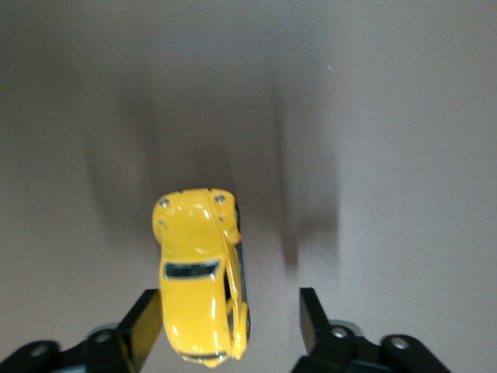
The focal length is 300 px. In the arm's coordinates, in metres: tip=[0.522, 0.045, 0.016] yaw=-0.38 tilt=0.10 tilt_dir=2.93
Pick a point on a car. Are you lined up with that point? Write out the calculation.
Car: at (201, 272)
Spot straight below the gripper: (230, 297)
Error right in the picture ~ -0.011 m
Error up in the picture ~ 0.022 m
Picture right, in the arm's axes = (cos(yaw), sin(yaw)) = (cos(-0.38), sin(-0.38)) = (0.929, -0.371)
Picture up, in the arm's axes = (-sin(yaw), cos(yaw)) = (0.371, 0.929)
Move = error right * picture right + error up * picture up = -0.011 * (0.929, -0.371) + 0.022 * (0.371, 0.929) = (-0.002, 0.025) m
New position = tip + move = (0.522, 0.045) + (-0.002, 0.025) = (0.520, 0.070) m
Distance to move = sqrt((-0.002)**2 + 0.025**2) = 0.025 m
Lined up (within 0.02 m)? 0.025 >= 0.02, so no
